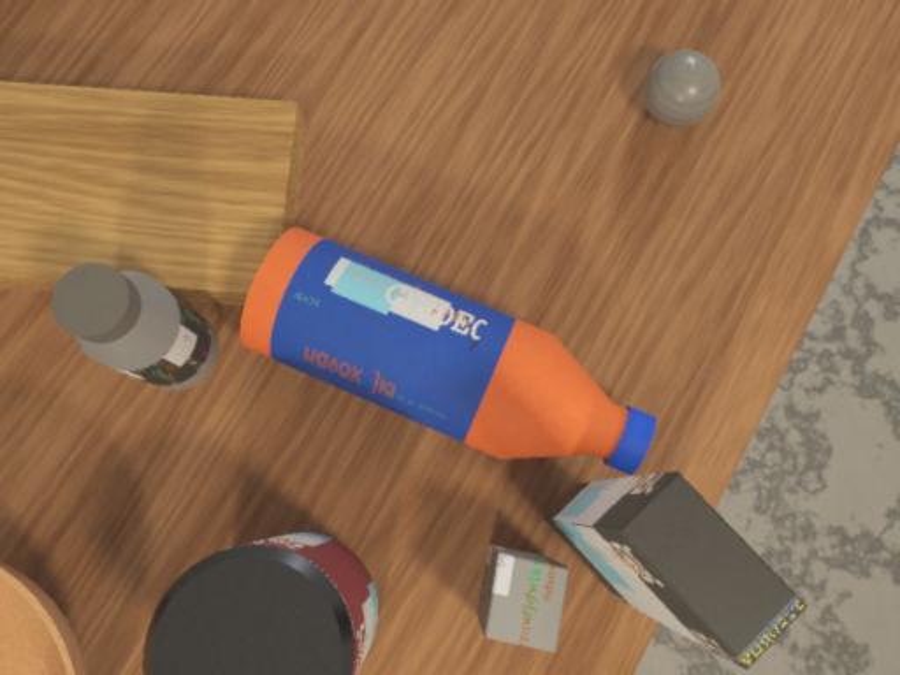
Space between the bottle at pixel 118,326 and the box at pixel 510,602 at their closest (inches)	6.6
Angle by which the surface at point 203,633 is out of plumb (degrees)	90
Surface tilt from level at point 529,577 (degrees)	0
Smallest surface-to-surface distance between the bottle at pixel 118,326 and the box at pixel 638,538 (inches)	7.3
